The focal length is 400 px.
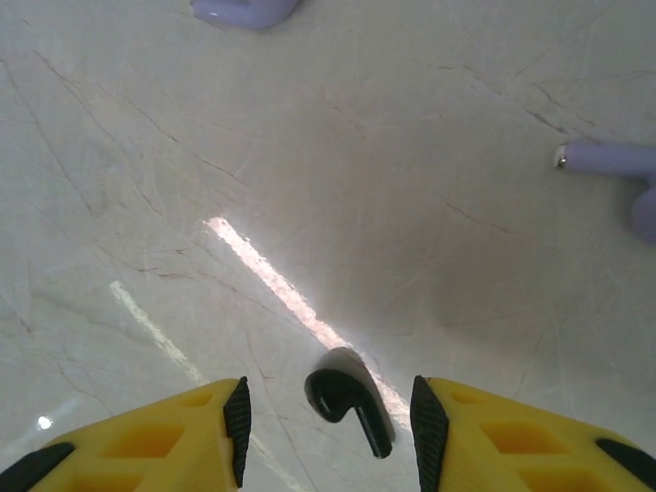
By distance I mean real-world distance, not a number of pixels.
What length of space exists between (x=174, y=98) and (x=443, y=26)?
78mm

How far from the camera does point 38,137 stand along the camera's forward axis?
0.141 metres

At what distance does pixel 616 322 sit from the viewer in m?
0.095

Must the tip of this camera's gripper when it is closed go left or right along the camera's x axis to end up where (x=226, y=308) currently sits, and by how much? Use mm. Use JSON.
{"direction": "left", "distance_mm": 33}

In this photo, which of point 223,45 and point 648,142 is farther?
point 223,45

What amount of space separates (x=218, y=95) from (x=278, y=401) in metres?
0.096

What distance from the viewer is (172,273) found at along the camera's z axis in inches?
5.28

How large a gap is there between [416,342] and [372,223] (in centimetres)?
3.5

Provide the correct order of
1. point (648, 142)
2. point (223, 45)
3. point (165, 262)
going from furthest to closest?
point (165, 262) > point (223, 45) > point (648, 142)

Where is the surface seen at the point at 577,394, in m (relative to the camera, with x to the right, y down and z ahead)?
(0.064, 0.037, 0.101)

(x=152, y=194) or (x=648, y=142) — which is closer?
(x=648, y=142)

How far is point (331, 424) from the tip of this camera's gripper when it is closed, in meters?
0.040

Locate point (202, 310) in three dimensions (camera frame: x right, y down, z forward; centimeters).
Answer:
(-4.0, 2.1, 13.3)

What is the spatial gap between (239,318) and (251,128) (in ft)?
0.193

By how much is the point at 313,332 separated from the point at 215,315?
34mm

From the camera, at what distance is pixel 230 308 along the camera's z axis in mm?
130

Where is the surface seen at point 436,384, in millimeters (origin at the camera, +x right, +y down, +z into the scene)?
(23, 29, 83)

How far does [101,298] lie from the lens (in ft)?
0.484

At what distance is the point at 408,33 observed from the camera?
9.6 centimetres

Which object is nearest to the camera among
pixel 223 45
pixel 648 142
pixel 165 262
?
pixel 648 142

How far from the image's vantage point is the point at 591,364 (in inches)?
3.87

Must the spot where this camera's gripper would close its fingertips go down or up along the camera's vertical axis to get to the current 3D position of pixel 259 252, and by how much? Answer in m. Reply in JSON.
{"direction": "up", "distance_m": 0.033}

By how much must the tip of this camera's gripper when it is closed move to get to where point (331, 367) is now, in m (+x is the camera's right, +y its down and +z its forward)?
(0.001, 0.001, 0.029)

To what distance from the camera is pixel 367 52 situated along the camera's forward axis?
0.100m

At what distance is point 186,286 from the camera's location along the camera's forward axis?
134 mm

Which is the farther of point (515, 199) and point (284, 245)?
point (284, 245)

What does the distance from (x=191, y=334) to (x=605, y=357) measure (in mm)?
121
